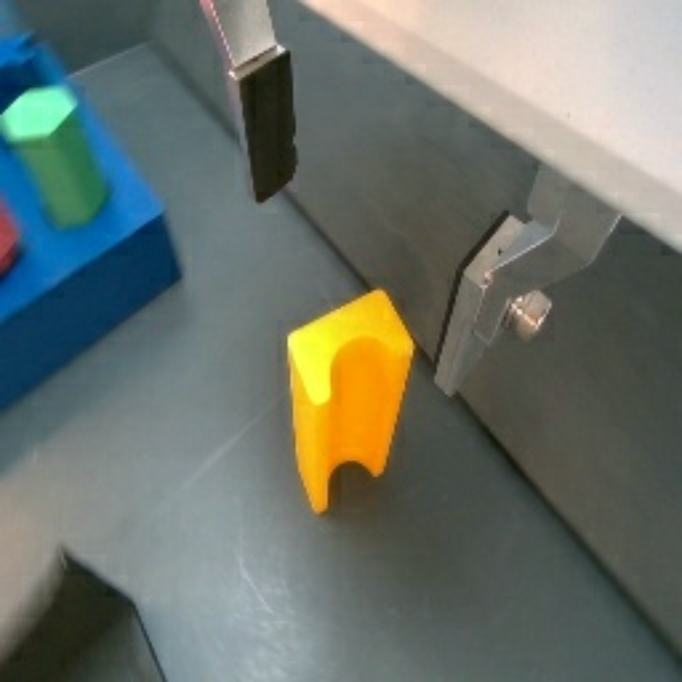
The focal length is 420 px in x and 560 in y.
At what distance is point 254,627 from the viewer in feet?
0.713

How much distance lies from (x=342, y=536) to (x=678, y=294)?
0.201 meters

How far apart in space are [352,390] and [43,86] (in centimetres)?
27.6

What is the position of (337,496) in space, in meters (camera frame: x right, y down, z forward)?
(0.002, 0.070, 0.249)

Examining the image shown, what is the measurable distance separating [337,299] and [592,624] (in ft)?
0.709

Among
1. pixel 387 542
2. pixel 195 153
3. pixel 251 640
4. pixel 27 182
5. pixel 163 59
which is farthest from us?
pixel 163 59

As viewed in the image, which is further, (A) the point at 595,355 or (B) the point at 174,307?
(B) the point at 174,307

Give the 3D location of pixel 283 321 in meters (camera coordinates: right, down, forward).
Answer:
(-0.036, -0.011, 0.306)

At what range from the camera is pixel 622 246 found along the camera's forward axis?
22.3 cm

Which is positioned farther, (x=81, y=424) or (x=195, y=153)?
(x=195, y=153)

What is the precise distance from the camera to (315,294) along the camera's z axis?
31.8 cm

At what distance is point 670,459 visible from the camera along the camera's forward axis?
0.693 feet

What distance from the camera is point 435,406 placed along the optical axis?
0.278 meters

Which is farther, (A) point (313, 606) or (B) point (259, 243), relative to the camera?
(B) point (259, 243)

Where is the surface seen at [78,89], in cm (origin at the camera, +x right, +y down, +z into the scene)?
(-26.9, -20.0, 43.5)

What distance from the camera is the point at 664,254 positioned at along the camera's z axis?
21.2 cm

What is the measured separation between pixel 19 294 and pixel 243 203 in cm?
17.3

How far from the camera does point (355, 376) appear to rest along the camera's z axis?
198 mm

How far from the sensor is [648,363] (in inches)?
8.51

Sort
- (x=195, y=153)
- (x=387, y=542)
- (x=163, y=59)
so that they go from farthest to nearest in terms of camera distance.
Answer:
1. (x=163, y=59)
2. (x=195, y=153)
3. (x=387, y=542)

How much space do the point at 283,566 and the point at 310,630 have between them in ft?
0.094

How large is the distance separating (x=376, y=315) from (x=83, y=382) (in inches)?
8.42

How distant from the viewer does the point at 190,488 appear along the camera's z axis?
249mm
